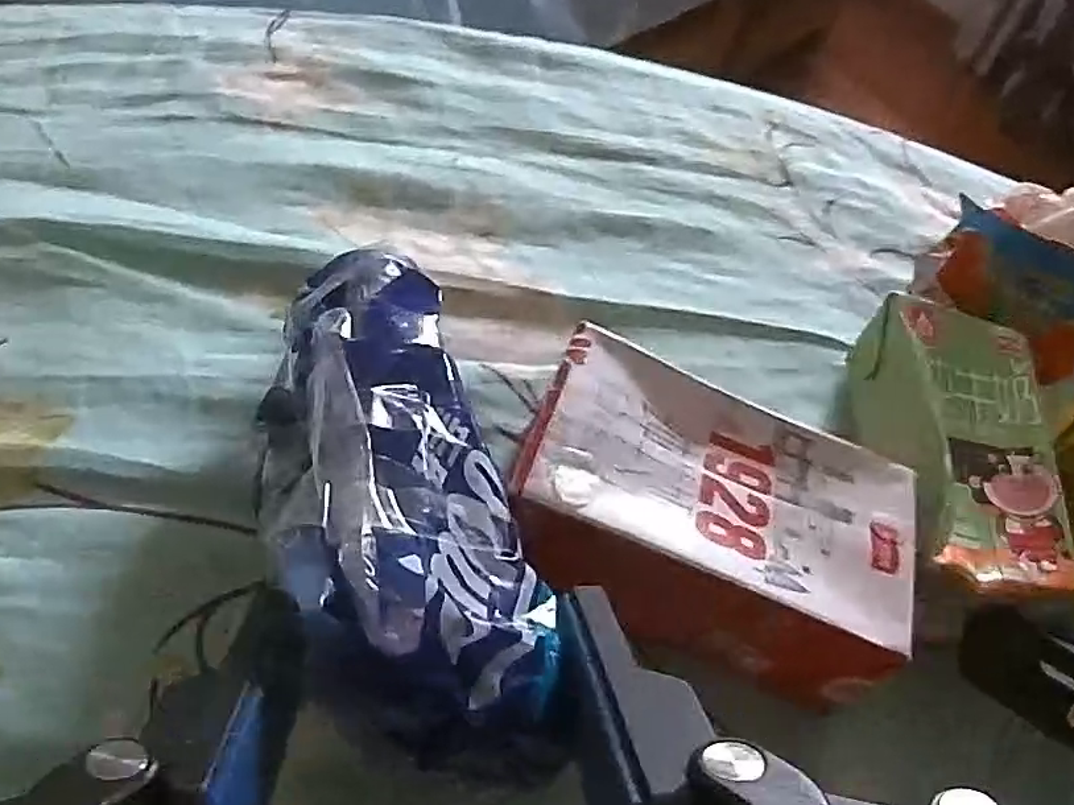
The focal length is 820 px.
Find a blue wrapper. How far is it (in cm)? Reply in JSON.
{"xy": [383, 510], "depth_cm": 11.0}
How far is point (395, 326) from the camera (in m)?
0.140
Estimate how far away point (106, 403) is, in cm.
16.7
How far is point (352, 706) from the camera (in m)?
0.105
